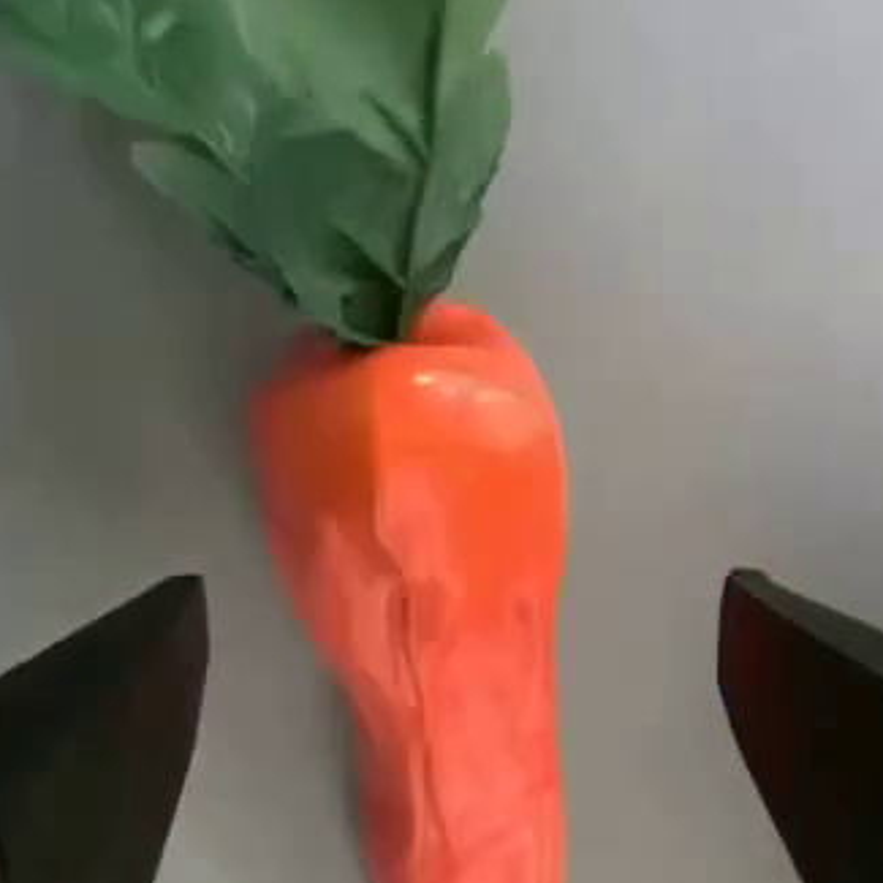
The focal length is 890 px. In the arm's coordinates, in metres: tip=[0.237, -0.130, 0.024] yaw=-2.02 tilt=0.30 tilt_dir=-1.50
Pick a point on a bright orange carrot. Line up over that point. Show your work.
Bright orange carrot: pixel (430, 642)
Where the gripper would land: (461, 597)
Offset right in the image ≈ -0.004 m
Offset up in the image ≈ -0.006 m
Image right, in the arm's axes = (cos(yaw), sin(yaw)) = (cos(-2.02), sin(-2.02)) = (-0.434, -0.901)
Image up, in the arm's axes = (-sin(yaw), cos(yaw)) = (0.901, -0.434)
Move = offset right × image right + offset up × image up = -0.004 × (-0.434, -0.901) + (-0.006) × (0.901, -0.434) = (-0.004, 0.006) m
New position = tip + move = (0.237, -0.130) + (-0.004, 0.006) = (0.233, -0.124) m
Distance to move = √((-0.004)² + 0.006²) = 0.007 m
Lined up to begin with (within 0.02 m)? 0.007 < 0.02, so yes
